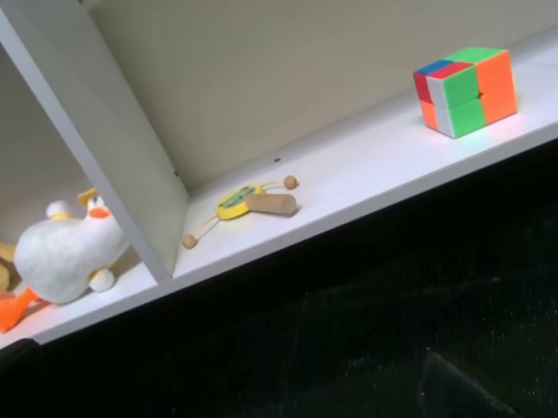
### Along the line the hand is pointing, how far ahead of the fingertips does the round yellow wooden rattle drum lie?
26.0 centimeters.

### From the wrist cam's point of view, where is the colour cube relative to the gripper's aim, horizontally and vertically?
Right: 16.3 centimeters, up: 2.7 centimeters.

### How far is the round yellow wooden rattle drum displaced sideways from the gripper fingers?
Right: 0.3 centimeters.

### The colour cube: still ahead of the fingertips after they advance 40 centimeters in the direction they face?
No.

